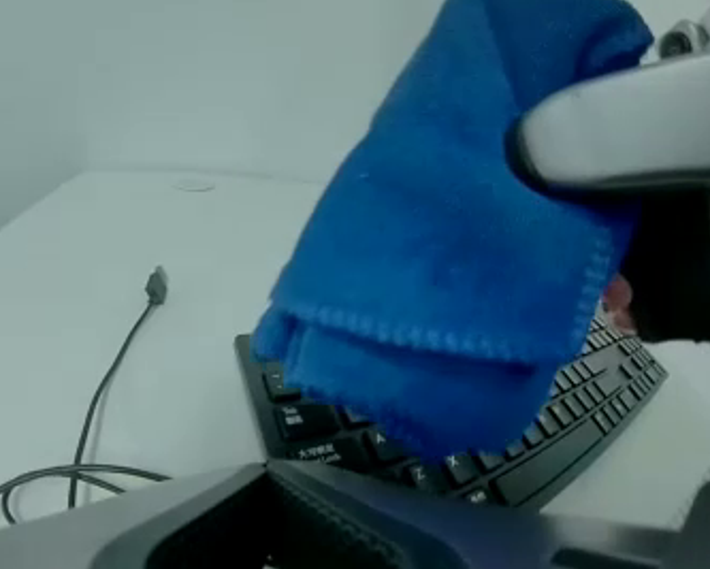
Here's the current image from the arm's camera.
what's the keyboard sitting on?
a white table

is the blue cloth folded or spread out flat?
folded

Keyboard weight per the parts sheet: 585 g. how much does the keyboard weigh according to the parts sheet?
The parts sheet lists the keyboard at 585 g.

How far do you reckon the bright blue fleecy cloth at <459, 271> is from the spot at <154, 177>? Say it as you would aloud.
Fifty centimetres

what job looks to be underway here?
It looks like a keyboard is being wiped down with a cloth.

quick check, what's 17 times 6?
17 times 6 is 102.

